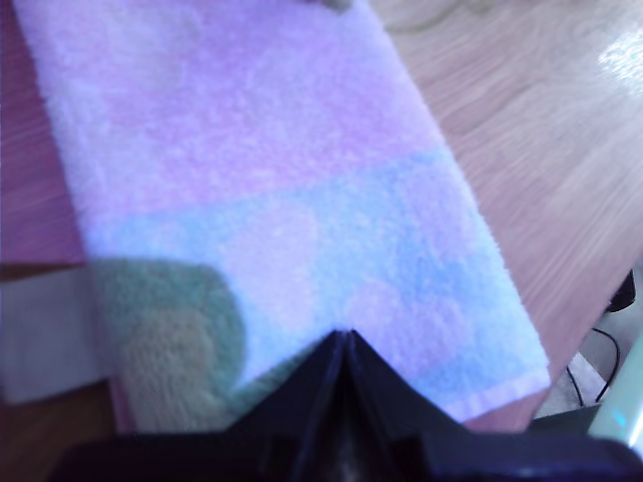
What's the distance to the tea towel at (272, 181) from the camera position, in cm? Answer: 14.5 cm.
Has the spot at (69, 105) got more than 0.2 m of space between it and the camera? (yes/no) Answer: No.
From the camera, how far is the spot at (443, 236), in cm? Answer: 15.6 cm.
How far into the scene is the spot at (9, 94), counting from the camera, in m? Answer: 0.134 m.
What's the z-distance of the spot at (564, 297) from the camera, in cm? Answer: 18.3 cm.
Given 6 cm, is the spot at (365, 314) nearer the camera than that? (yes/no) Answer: No.
